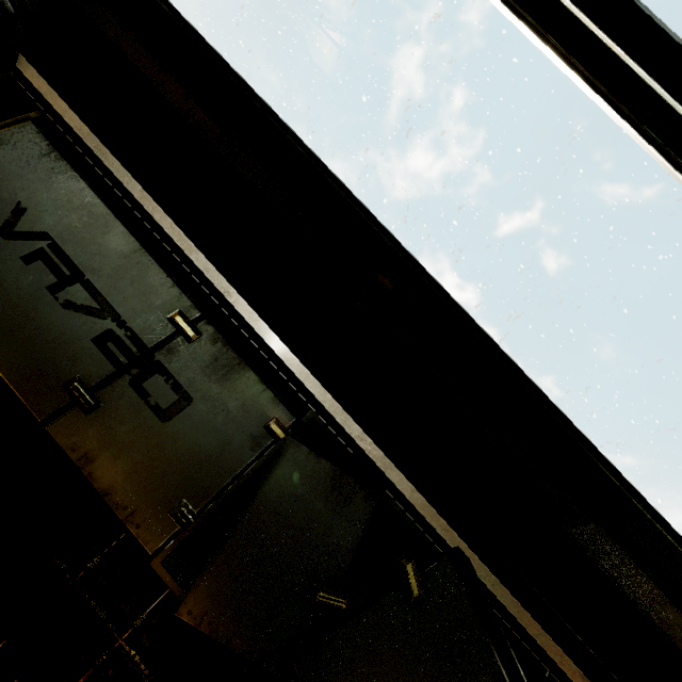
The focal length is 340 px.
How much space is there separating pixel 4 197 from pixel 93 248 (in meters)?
0.34

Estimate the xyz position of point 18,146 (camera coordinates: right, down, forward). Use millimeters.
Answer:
(-1210, -730, 1280)

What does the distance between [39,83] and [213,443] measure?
1558 mm

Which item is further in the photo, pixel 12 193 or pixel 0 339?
pixel 12 193

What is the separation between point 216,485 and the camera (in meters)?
1.10

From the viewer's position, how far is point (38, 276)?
116cm

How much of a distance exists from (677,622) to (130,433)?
1775mm

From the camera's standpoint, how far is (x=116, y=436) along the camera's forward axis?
3.51 ft

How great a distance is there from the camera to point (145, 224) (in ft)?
4.31

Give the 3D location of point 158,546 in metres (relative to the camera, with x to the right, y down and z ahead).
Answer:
(-0.54, 0.61, 1.01)

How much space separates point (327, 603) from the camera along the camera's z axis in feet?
3.43

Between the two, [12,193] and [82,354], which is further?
[12,193]

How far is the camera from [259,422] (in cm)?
120

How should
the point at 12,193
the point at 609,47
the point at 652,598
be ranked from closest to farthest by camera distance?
1. the point at 609,47
2. the point at 652,598
3. the point at 12,193

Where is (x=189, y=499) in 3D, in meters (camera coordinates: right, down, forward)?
(-0.48, 0.50, 1.07)

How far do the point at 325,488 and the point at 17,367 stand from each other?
1.05 m

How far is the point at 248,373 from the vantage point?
1.24 m

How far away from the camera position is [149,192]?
128 centimetres

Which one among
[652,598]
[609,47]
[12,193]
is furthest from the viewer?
[12,193]

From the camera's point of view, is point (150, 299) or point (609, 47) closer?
point (609, 47)

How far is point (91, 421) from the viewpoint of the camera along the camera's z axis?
1.07m

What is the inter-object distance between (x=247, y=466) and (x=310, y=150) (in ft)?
3.42

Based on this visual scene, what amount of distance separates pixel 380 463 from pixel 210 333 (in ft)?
2.55
